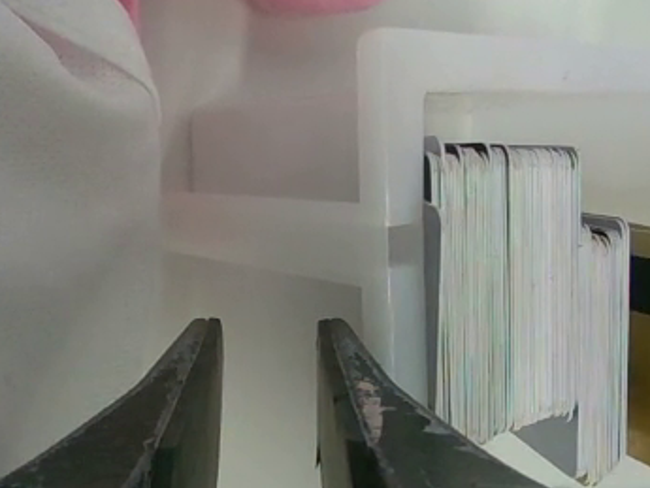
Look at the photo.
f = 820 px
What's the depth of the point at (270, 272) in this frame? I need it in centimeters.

15.8 cm

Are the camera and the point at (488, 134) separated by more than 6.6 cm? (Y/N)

Y

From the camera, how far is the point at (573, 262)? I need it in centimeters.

16.4 cm

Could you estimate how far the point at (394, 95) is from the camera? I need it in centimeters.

13.1 cm

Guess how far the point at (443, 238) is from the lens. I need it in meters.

0.138 m

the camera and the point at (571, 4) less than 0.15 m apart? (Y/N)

N

